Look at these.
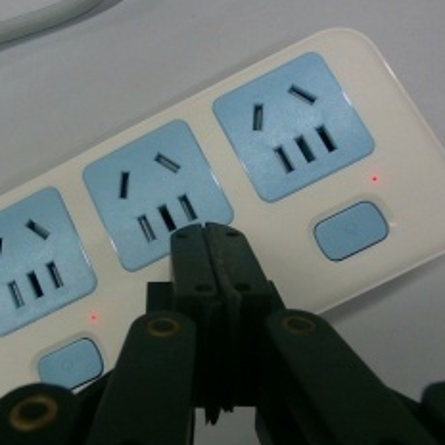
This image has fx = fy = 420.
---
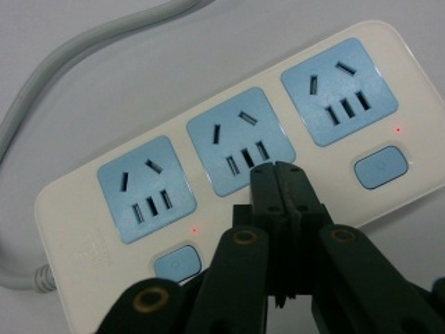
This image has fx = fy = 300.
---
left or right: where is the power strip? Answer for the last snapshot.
Right.
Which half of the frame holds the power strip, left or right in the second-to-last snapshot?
Right.
